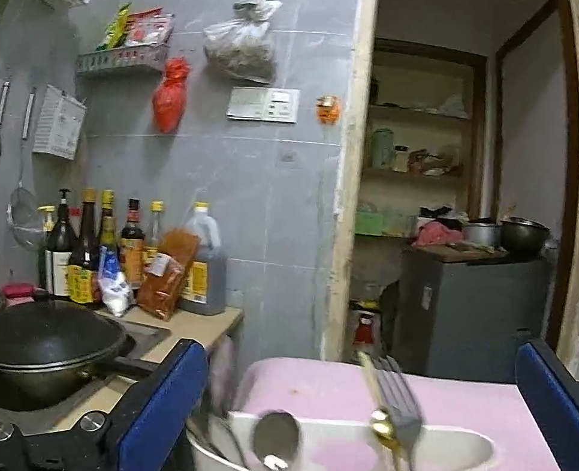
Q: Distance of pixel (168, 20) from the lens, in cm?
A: 85.0
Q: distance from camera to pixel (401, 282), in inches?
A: 64.5
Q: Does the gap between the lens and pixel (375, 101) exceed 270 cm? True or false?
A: False.
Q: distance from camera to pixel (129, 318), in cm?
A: 72.6
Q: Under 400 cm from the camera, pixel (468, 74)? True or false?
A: True.
